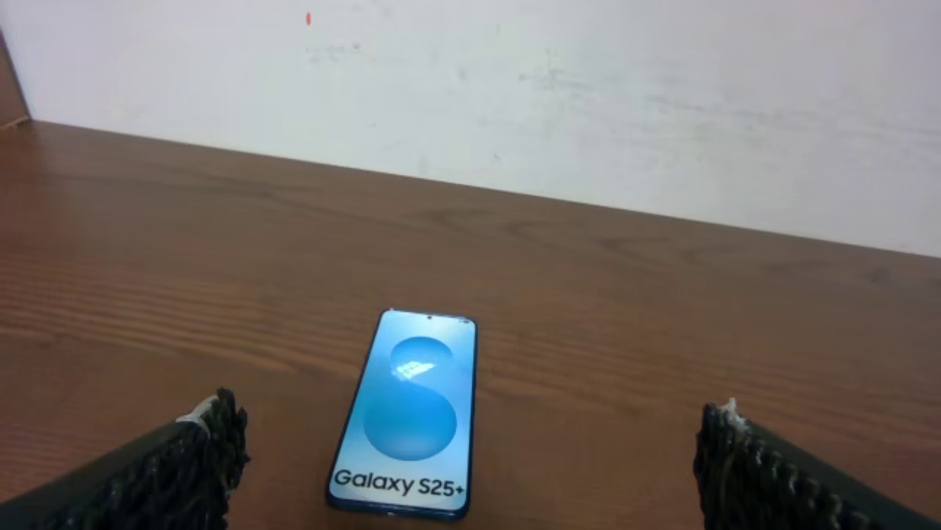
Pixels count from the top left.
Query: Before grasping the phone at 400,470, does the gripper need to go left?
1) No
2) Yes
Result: 2
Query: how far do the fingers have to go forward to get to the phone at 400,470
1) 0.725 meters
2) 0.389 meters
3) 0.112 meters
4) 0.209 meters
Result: 3
